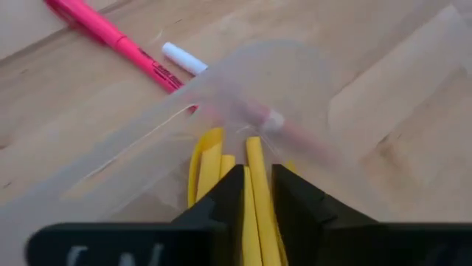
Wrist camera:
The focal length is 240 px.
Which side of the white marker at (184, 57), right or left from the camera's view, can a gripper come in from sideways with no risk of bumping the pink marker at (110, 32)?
right
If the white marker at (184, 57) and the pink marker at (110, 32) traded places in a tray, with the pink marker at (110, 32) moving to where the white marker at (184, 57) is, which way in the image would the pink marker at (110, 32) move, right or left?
right
